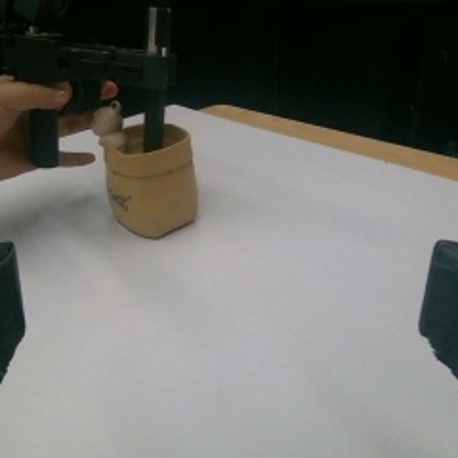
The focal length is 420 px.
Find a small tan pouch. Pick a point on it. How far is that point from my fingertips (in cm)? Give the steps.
Where the fingertips would meet: at (215, 253), depth ≈ 11.2 cm
Small tan pouch: at (151, 176), depth ≈ 32.5 cm
Forward = object depth − fingertip depth = 32.5 − 11.2 = 21.3 cm
Right of the fingertips ≈ -3.3 cm
Down from the fingertips ≈ -4.8 cm
Straight-line distance = √(forward² + right² + down²) = √(21.3² + (-3.3)² + (-4.8)²) = 22.1 cm
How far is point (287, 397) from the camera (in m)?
0.211
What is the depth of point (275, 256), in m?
0.315
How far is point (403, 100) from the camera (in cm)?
148.1
